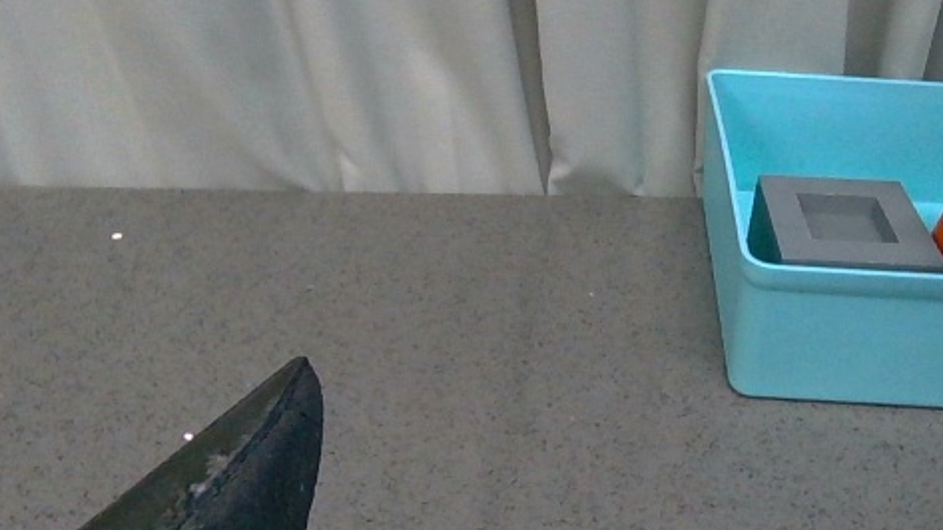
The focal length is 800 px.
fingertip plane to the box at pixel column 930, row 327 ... 25 cm
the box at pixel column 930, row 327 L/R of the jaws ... Right
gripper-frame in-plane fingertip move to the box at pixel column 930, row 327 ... Right by 18 cm and down by 18 cm
